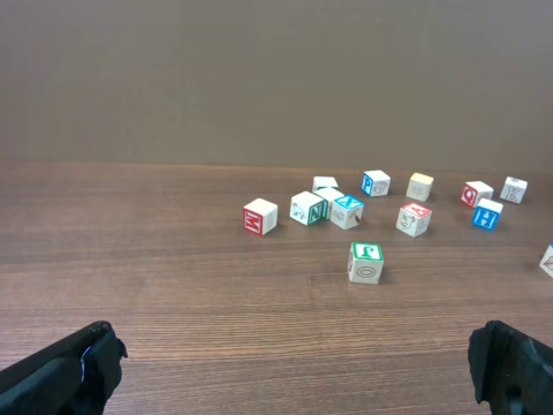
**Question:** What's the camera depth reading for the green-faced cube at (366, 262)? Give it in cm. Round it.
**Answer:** 37 centimetres

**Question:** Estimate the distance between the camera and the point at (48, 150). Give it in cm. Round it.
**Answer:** 59 centimetres

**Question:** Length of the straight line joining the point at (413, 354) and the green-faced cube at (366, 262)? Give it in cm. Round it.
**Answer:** 10 centimetres

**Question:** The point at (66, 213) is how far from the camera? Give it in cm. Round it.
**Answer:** 47 centimetres

